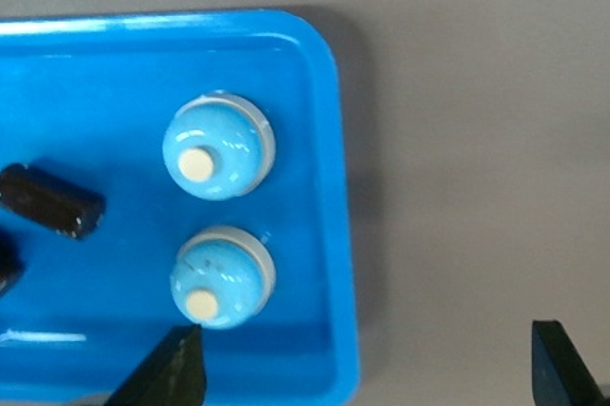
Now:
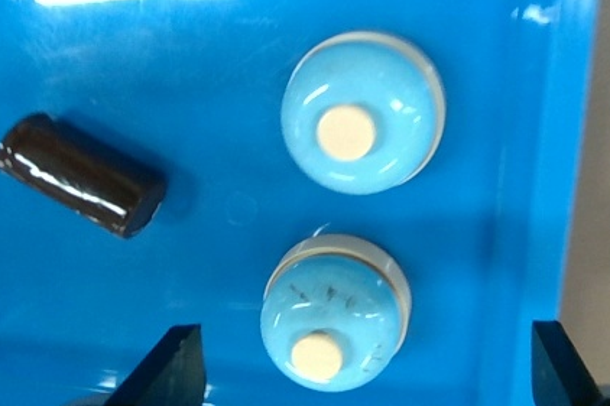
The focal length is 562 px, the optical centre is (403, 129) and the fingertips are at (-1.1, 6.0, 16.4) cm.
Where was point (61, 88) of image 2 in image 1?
[28, 146]
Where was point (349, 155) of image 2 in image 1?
[200, 178]
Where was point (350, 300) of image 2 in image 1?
[220, 267]
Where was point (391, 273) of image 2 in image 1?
[251, 248]
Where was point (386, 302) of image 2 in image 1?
[246, 266]
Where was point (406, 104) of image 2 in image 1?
[234, 142]
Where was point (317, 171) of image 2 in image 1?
[189, 188]
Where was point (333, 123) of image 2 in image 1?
[187, 160]
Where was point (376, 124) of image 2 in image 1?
[214, 158]
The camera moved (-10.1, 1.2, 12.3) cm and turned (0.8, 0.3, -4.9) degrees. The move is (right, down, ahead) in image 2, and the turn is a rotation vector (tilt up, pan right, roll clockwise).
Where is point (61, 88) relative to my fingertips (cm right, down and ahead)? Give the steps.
Same point in image 1: (28, 146)
Lens distortion: small, but the point shifts too little to triangulate reliably
Depth: about 24.5 cm
Right of the camera: about -15.1 cm
Down from the camera: about -1.8 cm
From the fingertips = (right, down, depth) - fingertips = (-15.1, -1.8, 24.5) - (-1.1, 6.0, 16.4) = (-14.0, -7.8, 8.1) cm
Between the fingers? no
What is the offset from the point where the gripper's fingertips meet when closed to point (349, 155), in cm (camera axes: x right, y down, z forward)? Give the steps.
Same point in image 1: (200, 178)
Lens distortion: small
Corrected for the turn = (200, 178) rotated by (-0.8, -0.3, 4.9) degrees = (193, 168)
Shift in x = 193 - 349 = -156 px
Pixels from centre = 193 - 403 = -210 px
Depth = (focal length * move right - pixels from centre * move ahead) / shift = (562 * (-10.1) - (-210) * 12.3) / (-156) = (-5676.2 - (-2583)) / (-156) = -3093.2 / (-156) = 19.8 cm
Right of the camera = (x - centre x) * depth / focal length = (349 - 403) * 19.8 / 562 = -1.9 cm
Down from the camera = (y - centre y) * depth / focal length = (155 - 129) * 19.8 / 562 = 0.9 cm
From the fingertips = (right, down, depth) - fingertips = (-1.9, 0.9, 19.8) - (-1.1, 6.0, 16.4) = (-0.8, -5.1, 3.4) cm
Between the fingers? no
